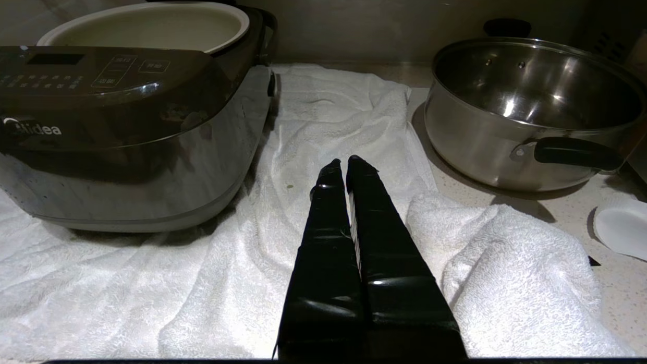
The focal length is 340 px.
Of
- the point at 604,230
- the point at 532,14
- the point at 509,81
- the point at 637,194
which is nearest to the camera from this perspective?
the point at 604,230

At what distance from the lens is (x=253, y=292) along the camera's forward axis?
32.0 cm

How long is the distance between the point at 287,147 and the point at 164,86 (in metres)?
0.232

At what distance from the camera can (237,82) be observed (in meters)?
0.320

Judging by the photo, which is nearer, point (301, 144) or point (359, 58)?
point (301, 144)

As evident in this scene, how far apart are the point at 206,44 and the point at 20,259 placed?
35.7 cm

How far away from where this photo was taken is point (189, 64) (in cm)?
26.7

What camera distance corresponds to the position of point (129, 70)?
0.839 ft

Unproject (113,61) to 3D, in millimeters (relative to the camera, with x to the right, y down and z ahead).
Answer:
(-168, -96, 263)

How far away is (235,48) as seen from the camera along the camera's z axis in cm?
36.6

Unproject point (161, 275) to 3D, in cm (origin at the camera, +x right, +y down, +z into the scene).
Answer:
(-16.5, 9.5, 33.5)

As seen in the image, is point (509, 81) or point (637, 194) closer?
point (637, 194)

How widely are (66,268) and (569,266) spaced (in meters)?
0.477

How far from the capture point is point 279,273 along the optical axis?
0.332 m

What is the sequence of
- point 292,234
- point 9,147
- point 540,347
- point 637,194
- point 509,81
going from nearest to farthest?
1. point 540,347
2. point 9,147
3. point 292,234
4. point 637,194
5. point 509,81

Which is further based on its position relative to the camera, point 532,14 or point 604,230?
point 532,14

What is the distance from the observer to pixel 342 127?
0.510m

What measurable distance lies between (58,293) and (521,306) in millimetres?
414

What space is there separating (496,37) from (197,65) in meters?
0.460

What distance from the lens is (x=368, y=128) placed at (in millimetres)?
515

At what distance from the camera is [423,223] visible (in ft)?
1.143

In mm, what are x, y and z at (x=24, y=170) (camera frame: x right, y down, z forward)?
(-249, -10, 273)

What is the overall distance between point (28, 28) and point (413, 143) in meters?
0.779
